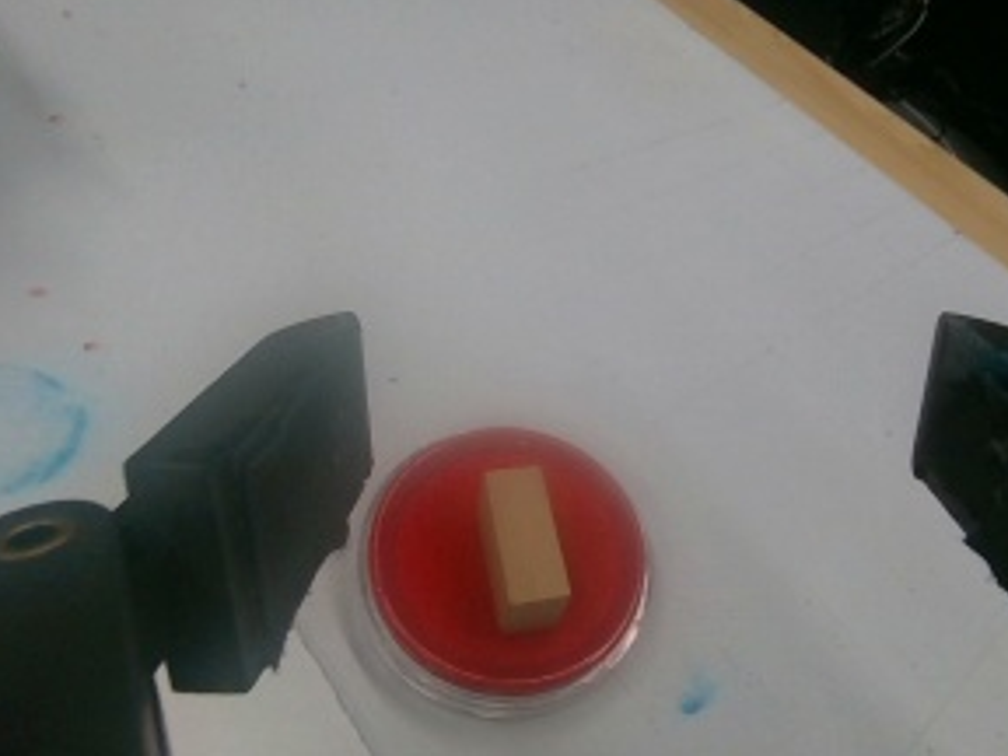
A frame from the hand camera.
Prompt: How long do you think the little tan wooden block is in cm?
Response: Approximately 4.0 cm.

Prompt: Looking at the little tan wooden block, how wide is it in cm?
Response: I'd say 1.7 cm.

